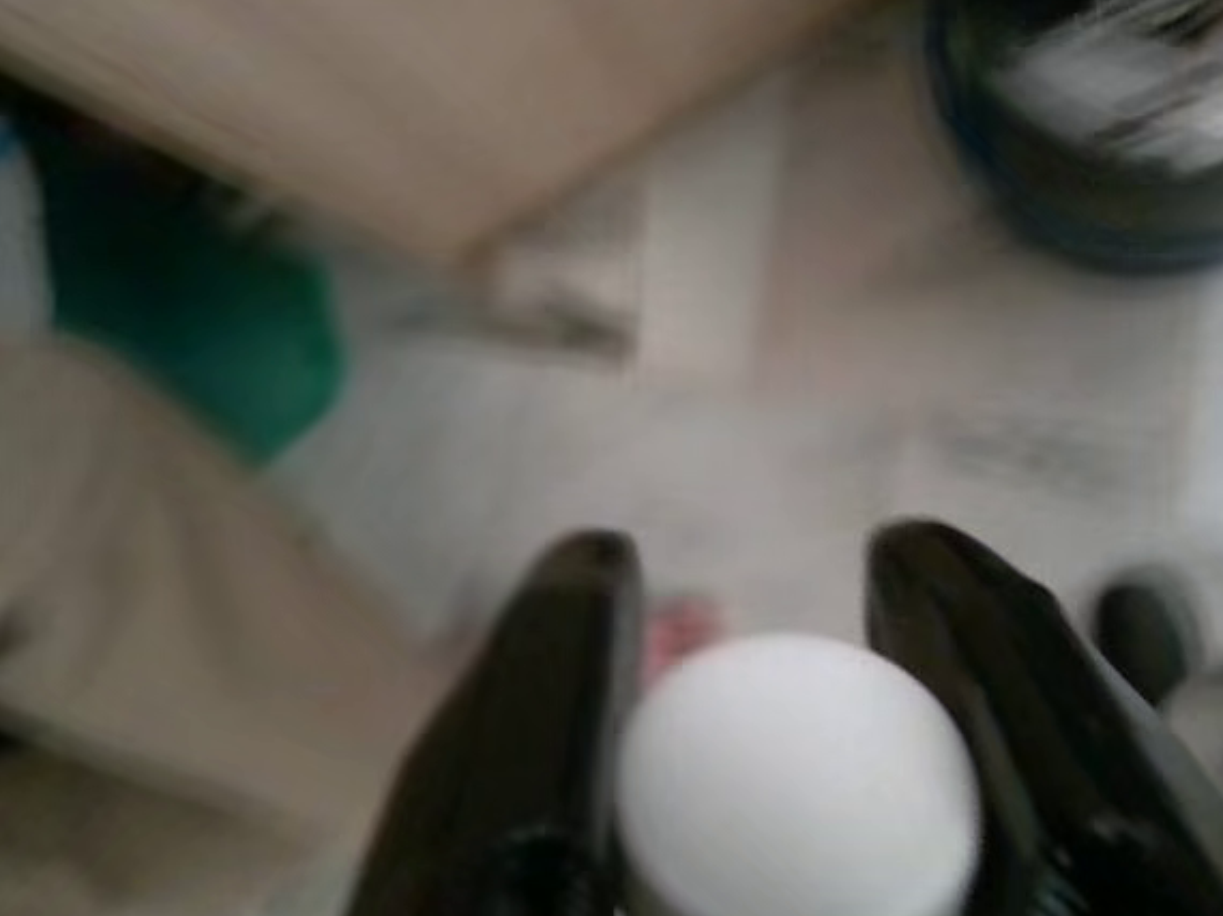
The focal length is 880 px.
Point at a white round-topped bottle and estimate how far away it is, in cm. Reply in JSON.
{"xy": [794, 805], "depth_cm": 6.3}
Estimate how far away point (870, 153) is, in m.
0.748
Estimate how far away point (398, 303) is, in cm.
86.0
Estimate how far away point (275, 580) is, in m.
0.379
